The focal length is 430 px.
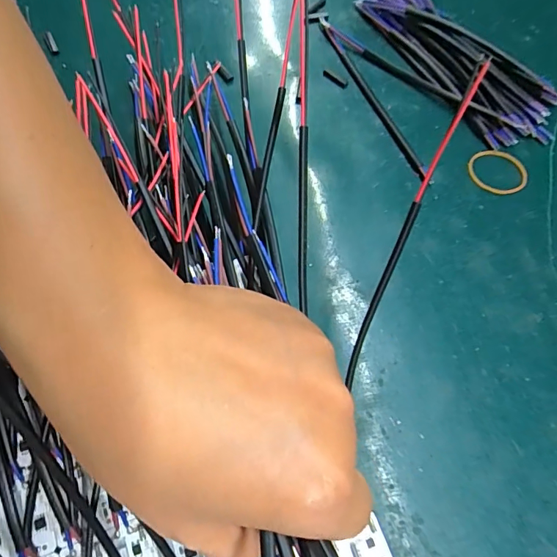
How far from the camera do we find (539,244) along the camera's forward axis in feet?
0.84

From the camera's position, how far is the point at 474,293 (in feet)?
0.80

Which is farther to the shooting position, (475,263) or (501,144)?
(501,144)

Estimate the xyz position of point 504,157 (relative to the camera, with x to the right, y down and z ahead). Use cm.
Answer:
(14.0, -7.5, 27.7)

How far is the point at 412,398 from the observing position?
219 mm

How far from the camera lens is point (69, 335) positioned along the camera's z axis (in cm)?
11.1

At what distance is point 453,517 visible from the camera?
202mm

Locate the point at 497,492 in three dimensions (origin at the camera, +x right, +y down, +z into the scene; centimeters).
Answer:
(10.4, 10.3, 20.8)

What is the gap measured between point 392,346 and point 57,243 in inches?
6.79

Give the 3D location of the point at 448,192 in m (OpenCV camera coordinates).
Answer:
(0.102, -0.051, 0.265)

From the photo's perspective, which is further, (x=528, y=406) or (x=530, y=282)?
(x=530, y=282)

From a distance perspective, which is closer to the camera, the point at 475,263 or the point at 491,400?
the point at 491,400

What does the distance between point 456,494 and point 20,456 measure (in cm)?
20.7

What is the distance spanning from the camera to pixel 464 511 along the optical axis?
203 mm

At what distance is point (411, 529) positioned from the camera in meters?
0.20

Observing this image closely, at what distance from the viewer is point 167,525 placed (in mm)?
125

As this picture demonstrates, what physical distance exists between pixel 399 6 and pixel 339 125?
106 mm

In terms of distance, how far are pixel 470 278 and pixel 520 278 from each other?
0.096 feet

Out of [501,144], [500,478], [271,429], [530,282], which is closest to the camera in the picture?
[271,429]

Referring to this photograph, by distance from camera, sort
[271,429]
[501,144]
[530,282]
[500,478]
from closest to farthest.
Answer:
[271,429] → [500,478] → [530,282] → [501,144]

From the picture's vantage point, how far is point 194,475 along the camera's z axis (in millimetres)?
111

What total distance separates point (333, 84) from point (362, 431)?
0.22 metres

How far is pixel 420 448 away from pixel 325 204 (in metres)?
0.14
